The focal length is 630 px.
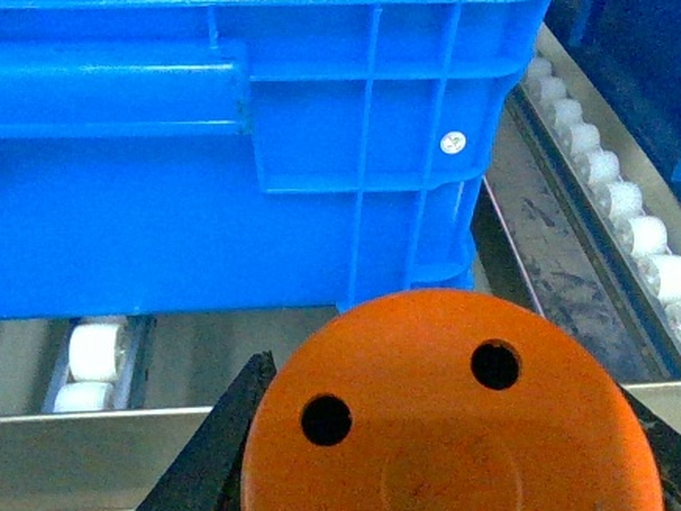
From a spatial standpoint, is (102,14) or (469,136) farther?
(469,136)

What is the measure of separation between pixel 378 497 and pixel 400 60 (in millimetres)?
168

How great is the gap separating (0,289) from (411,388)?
24.9cm

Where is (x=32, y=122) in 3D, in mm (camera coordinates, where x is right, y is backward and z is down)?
(-96, -192, -41)

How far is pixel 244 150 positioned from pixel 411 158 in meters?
0.06

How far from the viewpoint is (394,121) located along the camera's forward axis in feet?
0.73

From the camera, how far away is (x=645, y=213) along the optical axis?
413mm

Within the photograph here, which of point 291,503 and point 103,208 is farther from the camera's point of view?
point 103,208

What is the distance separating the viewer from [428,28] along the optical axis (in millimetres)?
201

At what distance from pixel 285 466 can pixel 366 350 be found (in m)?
0.01

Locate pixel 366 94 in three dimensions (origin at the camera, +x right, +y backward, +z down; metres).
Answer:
(0.008, -0.210, -0.053)

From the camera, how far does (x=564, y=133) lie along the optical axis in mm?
473

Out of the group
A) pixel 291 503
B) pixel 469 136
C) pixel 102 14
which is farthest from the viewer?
pixel 469 136

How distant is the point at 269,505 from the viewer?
66mm

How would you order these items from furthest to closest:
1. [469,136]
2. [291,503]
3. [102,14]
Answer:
[469,136] → [102,14] → [291,503]

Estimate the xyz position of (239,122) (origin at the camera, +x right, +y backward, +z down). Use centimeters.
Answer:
(-3.2, -19.8, -4.2)

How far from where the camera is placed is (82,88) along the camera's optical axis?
0.18 metres

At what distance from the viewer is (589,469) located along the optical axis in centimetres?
6.6

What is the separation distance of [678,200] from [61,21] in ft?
1.17

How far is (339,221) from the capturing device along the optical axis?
9.86 inches

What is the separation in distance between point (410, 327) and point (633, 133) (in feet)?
1.42

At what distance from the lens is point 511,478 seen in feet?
0.21

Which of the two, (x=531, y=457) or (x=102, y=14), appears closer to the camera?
(x=531, y=457)
